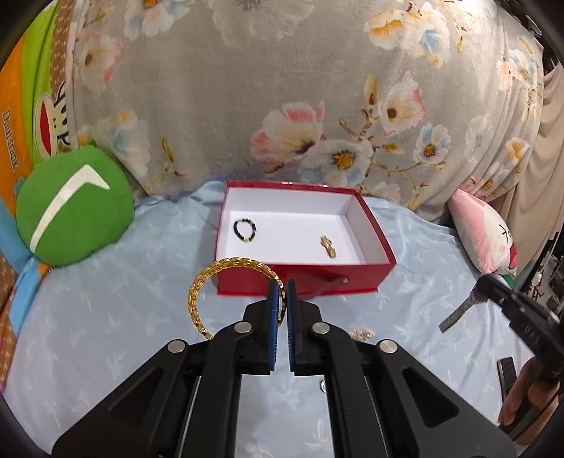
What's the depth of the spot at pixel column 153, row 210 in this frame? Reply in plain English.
The spot at pixel column 153, row 210 sits about 20.4 inches away.
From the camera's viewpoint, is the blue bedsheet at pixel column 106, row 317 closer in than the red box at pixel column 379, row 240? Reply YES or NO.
YES
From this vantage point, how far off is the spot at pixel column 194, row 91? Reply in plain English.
15.1 inches.
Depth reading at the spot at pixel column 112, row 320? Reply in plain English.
The depth is 10.5 inches.
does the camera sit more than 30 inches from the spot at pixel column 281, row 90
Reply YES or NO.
NO
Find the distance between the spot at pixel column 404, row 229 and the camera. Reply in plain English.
23.8 inches.
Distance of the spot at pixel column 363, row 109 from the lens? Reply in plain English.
The depth is 18.3 inches.
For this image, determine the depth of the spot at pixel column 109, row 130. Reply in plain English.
About 15.1 inches.
